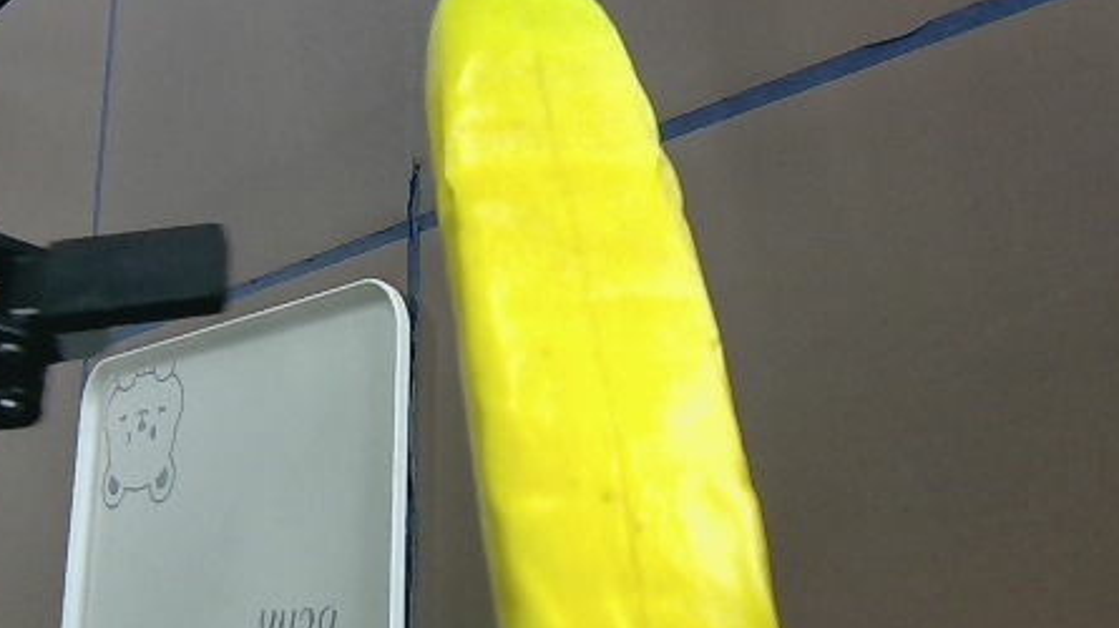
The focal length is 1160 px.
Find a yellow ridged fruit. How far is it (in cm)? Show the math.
Location: (619, 498)
Opposite edges: (476, 458), (732, 416)
Apparent size = sqrt((732 - 476)^2 + (458 - 416)^2) = 259 px
Actual size ≈ 2.9 cm
Depth = focal length * actual size / apparent size = 1160 * 2.9 / 259 = 13.0 cm
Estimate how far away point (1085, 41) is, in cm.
41.3
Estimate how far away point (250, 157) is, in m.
0.801
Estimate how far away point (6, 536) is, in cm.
96.8
